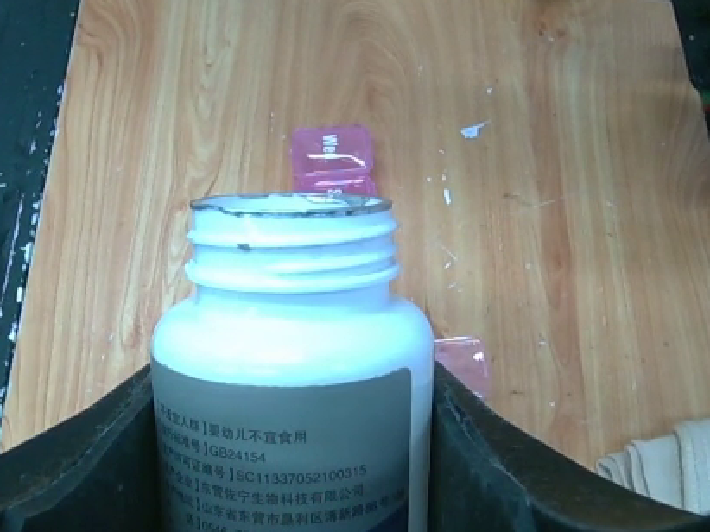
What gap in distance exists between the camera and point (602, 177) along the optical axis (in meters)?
0.358

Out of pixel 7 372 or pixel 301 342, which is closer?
pixel 301 342

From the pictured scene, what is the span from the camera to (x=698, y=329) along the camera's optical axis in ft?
1.082

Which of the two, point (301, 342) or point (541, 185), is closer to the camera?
point (301, 342)

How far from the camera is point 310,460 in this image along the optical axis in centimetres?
9.9

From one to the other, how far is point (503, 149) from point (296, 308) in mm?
284

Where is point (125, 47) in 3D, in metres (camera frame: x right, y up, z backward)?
(-0.131, 0.124, -0.381)

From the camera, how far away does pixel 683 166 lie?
1.188 ft

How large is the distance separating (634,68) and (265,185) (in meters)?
0.217

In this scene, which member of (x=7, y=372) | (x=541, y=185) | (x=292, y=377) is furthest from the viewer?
(x=541, y=185)

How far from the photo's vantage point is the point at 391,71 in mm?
379

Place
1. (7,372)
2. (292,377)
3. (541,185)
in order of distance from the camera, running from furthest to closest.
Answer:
(541,185) > (7,372) > (292,377)

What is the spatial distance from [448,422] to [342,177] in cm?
23.2

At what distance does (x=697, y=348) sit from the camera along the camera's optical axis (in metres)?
0.326

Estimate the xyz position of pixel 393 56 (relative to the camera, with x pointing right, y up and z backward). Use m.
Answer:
(0.021, 0.118, -0.383)

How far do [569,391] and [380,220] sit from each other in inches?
9.43

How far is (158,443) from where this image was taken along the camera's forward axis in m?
0.115

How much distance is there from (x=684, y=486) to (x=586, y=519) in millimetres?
245

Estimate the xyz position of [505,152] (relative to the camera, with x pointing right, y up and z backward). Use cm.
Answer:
(7.9, 6.0, -36.2)

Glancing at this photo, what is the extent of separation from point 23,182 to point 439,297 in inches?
8.87

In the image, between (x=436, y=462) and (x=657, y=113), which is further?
(x=657, y=113)

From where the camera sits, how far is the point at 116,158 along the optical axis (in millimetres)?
355

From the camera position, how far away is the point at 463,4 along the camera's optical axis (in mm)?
397
